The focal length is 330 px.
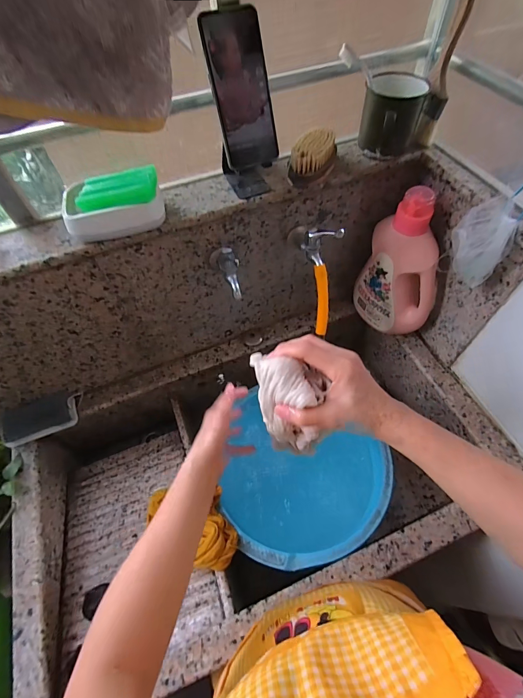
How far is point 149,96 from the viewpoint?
1.322ft

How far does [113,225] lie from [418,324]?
0.598m

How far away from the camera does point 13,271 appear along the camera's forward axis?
1.530ft

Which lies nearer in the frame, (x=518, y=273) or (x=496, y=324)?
(x=518, y=273)

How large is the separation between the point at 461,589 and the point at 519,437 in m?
0.587

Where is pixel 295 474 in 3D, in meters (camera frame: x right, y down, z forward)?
(0.073, 0.266, 0.691)

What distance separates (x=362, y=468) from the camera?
0.683 m

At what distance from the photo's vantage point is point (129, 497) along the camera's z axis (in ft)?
2.275

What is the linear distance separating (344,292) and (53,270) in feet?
1.949

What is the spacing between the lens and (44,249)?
19.12 inches

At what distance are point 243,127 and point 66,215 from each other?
26.9 centimetres

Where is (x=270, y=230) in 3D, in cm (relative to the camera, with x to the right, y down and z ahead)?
(1.6, -20.9, 59.8)

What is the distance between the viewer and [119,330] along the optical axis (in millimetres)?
634

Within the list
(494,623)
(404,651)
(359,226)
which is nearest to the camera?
(404,651)

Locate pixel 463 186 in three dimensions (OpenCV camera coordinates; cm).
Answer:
(32.4, -25.9, 53.9)

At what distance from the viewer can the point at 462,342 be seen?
0.657m

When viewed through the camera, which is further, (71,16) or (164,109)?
(164,109)

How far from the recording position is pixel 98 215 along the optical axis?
17.94 inches

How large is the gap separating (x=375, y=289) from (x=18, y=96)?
0.619 meters

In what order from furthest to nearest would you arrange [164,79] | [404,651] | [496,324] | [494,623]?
[494,623]
[496,324]
[164,79]
[404,651]

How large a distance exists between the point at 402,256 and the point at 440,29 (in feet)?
1.097

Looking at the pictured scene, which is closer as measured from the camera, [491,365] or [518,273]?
[518,273]

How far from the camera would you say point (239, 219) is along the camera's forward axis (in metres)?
0.555
